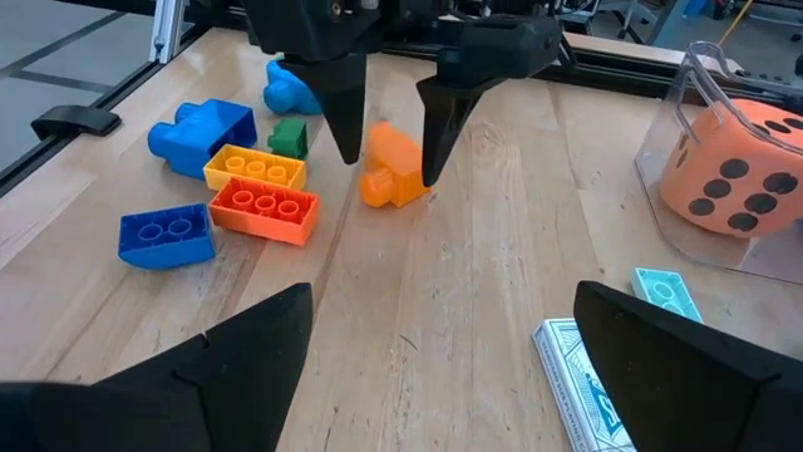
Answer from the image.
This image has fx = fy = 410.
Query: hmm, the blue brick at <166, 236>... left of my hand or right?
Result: Confirmed: left.
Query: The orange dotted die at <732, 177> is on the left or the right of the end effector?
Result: It's right for the orange dotted die at <732, 177>.
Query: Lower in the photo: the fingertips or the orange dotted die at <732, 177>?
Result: The fingertips are lower in the photo.
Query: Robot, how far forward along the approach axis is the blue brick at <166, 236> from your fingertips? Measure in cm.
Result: Approximately 12.8 centimetres.
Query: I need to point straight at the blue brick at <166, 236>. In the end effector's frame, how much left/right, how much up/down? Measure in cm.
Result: The gripper should go 15.3 centimetres to the left and 3.4 centimetres down.
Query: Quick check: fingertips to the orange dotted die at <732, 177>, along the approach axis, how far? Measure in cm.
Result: Close to 19.0 centimetres.
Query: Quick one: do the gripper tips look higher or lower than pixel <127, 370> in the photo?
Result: In the photo, the gripper tips appear higher than pixel <127, 370>.
